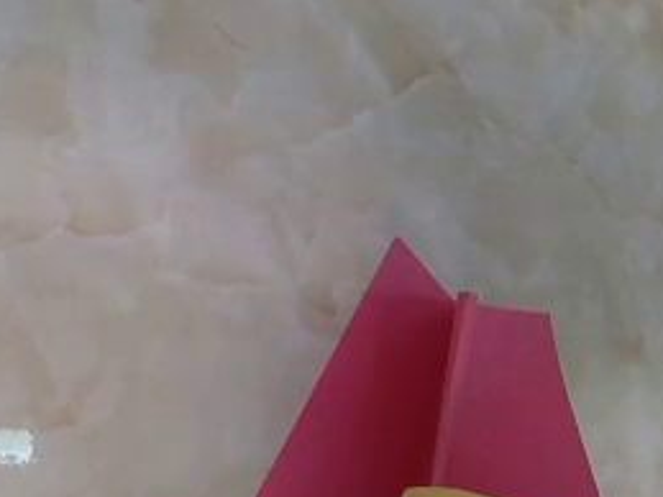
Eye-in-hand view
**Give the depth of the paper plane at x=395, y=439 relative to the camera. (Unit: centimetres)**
30 centimetres

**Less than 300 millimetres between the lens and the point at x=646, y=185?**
nope

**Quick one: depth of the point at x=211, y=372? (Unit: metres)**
0.26 metres

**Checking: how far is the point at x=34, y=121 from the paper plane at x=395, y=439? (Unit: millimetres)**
141 millimetres

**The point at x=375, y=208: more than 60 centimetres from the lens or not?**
nope

